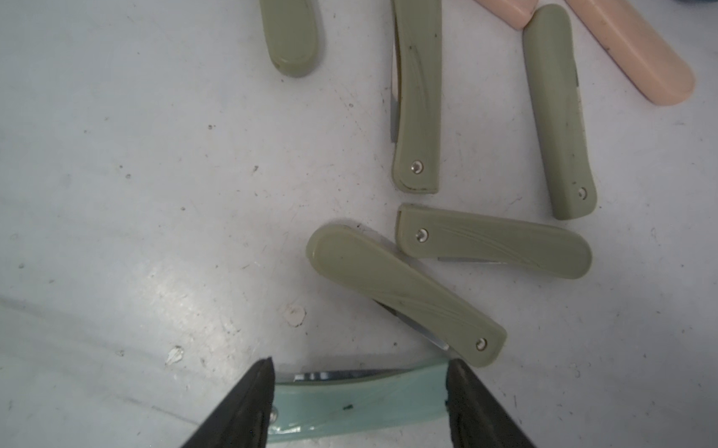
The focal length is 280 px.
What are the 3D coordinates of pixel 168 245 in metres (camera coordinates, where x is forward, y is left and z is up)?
(0.115, 0.077, -0.008)

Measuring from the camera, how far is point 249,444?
81 mm

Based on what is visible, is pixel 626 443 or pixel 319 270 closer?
pixel 319 270

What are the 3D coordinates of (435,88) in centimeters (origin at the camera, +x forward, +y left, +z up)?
(12.6, -3.5, 5.7)

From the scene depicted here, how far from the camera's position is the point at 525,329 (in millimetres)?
144

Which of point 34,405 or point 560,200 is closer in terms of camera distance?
point 34,405

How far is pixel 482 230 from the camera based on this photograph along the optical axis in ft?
0.431

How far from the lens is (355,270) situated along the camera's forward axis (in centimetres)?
11.9

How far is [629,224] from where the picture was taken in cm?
15.5

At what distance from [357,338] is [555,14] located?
0.176m

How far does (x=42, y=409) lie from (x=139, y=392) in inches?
1.29

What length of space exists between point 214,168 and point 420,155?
0.088 meters

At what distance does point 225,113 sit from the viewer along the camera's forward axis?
0.390 ft

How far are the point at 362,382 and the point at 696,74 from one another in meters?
0.249

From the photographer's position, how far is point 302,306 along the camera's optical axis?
125 mm

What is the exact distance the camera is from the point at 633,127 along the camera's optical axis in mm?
156

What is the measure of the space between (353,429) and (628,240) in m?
0.170

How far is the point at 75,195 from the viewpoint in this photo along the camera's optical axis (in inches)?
4.32

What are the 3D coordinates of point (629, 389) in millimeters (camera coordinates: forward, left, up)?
(155, -146, -83)

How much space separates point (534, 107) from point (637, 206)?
81 mm
